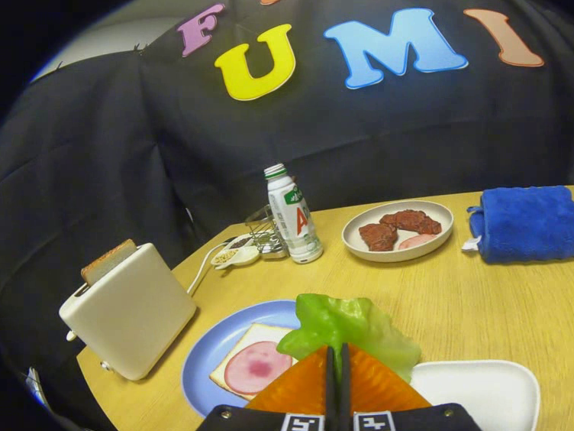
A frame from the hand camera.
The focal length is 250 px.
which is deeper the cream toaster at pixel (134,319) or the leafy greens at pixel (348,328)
the cream toaster
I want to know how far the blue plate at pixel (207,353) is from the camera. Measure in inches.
10.6 in
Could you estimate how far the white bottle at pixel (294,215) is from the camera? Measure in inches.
17.0 in
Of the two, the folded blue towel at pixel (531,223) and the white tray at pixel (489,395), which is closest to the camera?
the white tray
